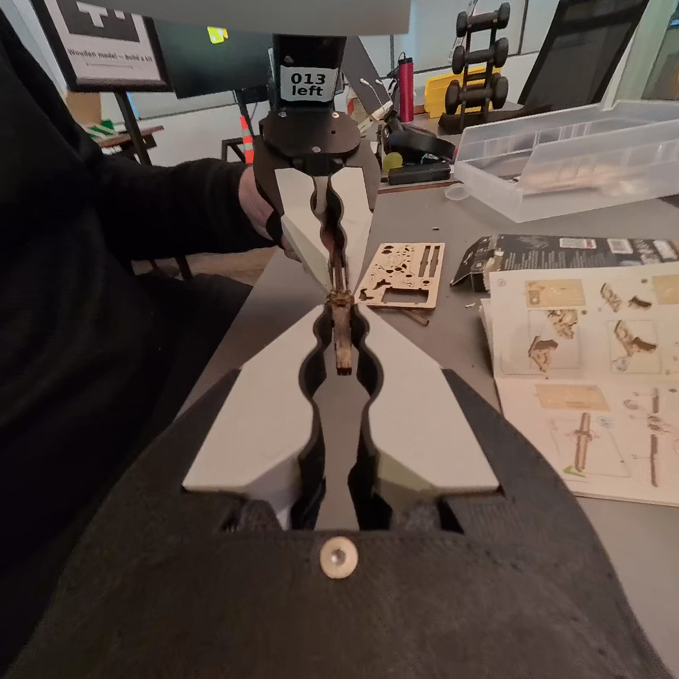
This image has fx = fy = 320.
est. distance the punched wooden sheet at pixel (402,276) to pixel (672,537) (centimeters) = 29.8
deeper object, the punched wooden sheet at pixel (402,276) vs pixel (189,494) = punched wooden sheet at pixel (402,276)
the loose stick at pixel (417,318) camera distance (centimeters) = 32.0
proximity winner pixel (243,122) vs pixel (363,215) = pixel (363,215)
